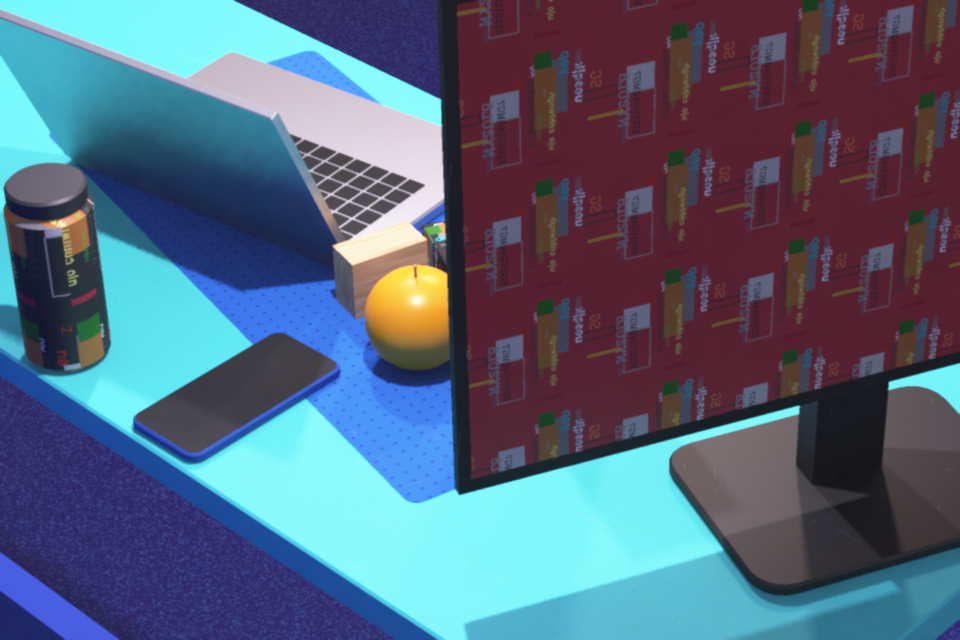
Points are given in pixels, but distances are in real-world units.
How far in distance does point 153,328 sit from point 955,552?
0.64 metres

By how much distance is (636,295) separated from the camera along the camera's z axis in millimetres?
1593

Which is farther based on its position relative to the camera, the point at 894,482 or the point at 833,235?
the point at 894,482

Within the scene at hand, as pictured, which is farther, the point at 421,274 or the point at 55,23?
the point at 55,23

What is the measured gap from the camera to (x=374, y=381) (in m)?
1.89

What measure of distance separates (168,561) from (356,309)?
1135mm

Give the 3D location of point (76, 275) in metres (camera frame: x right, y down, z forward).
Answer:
(-0.297, -0.033, 1.857)

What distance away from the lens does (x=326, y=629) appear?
290.4 centimetres

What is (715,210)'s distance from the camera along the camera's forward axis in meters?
1.58

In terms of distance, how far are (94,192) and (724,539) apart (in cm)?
68.6

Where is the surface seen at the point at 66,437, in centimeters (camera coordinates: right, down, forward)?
(-52.8, 15.0, 321.6)

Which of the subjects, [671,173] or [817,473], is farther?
[817,473]

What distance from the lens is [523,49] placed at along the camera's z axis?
4.797ft

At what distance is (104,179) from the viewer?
2134 mm

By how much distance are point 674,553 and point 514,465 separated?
6.05 inches

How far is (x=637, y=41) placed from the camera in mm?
1489

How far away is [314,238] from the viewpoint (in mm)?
1986
